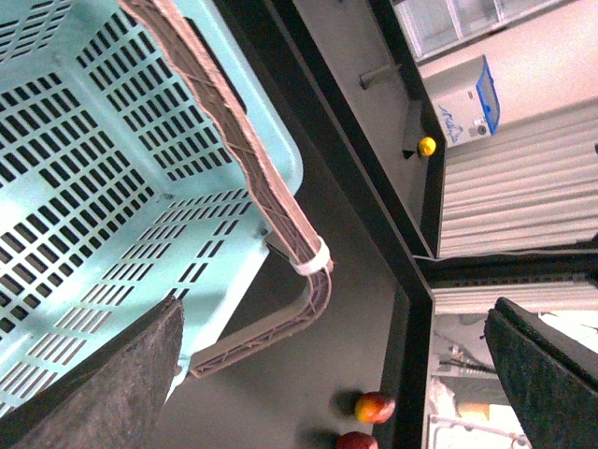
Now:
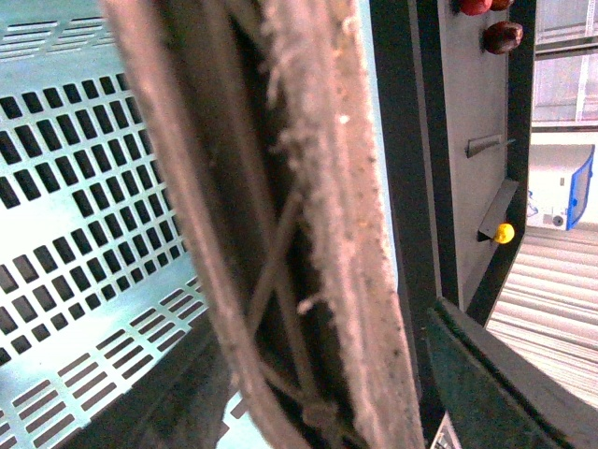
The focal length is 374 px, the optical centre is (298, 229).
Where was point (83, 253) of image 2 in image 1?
[64, 215]
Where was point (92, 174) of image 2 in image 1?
[48, 155]
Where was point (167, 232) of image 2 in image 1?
[123, 189]
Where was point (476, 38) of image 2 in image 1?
out of view
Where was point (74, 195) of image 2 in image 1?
[40, 172]
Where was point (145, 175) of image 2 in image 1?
[89, 149]
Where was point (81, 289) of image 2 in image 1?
[74, 243]
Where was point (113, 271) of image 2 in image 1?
[93, 226]
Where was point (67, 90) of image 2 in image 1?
[4, 96]
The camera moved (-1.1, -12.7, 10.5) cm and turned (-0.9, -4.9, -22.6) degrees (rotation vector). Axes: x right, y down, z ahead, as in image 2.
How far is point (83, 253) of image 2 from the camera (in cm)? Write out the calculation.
Match in image 1: (64, 215)
Lens distortion: small
Without the rotation = (64, 215) rotated by (0.9, 4.9, 22.6) degrees = (128, 131)
Shift in y = 131 - 253 = -122 px
Pixels from centre = 131 - 229 = -98 px
Depth = (focal length × move down - pixels from centre × move ahead) / shift = (374 × (-12.7) - (-98) × 10.5) / (-122) = (-4749.8 - (-1029)) / (-122) = -3720.8 / (-122) = 30.5 cm
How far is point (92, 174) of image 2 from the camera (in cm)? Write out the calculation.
Match in image 1: (48, 155)
Lens distortion: small
Without the rotation = (48, 155) rotated by (0.9, 4.9, 22.6) degrees = (136, 72)
Shift in y = 72 - 174 = -102 px
Pixels from centre = 72 - 229 = -157 px
Depth = (focal length × move down - pixels from centre × move ahead) / shift = (374 × (-12.7) - (-157) × 10.5) / (-102) = (-4749.8 - (-1648.5)) / (-102) = -3101.3 / (-102) = 30.4 cm
